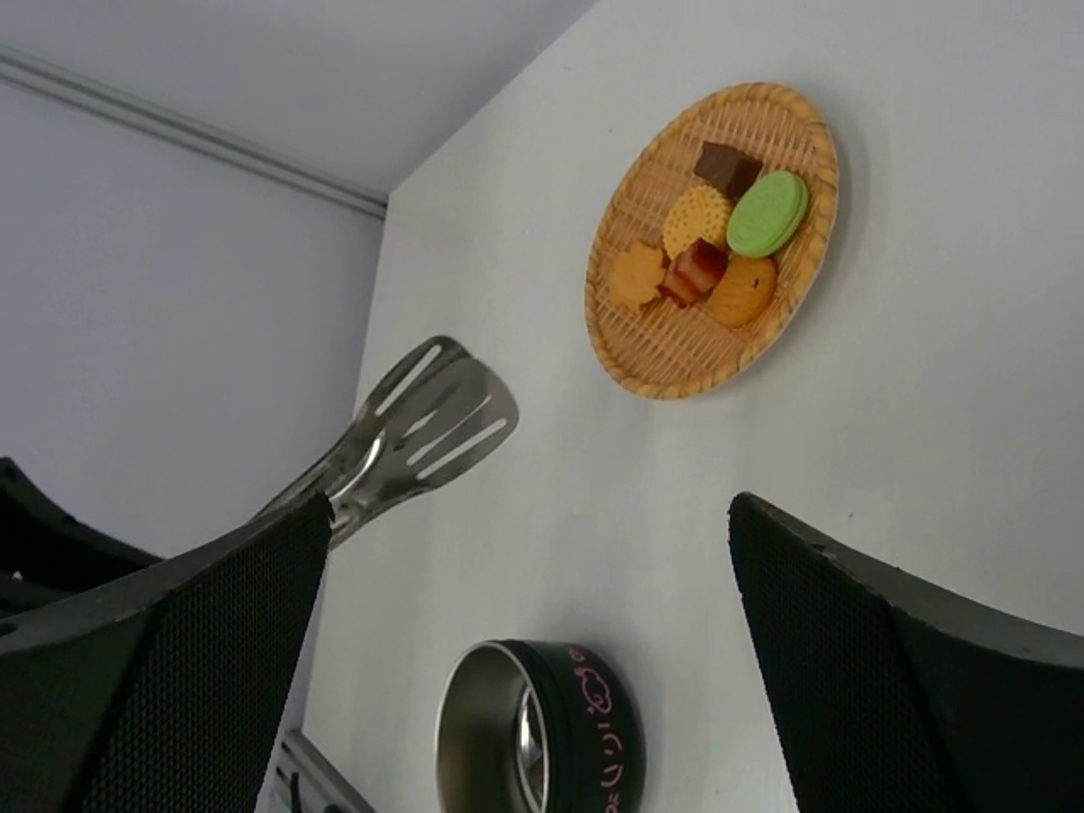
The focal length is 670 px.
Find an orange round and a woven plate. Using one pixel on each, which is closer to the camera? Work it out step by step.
Orange round: at (744, 293), depth ≈ 33.2 cm
Woven plate: at (678, 356), depth ≈ 37.1 cm
Depths: 33.2 < 37.1
Closer to the camera: orange round
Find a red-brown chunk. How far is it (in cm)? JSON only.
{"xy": [693, 273], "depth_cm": 35.5}
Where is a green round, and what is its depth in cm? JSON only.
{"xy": [771, 210], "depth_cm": 32.3}
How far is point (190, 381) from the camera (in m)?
0.817
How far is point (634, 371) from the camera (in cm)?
39.2
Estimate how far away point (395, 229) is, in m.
0.876
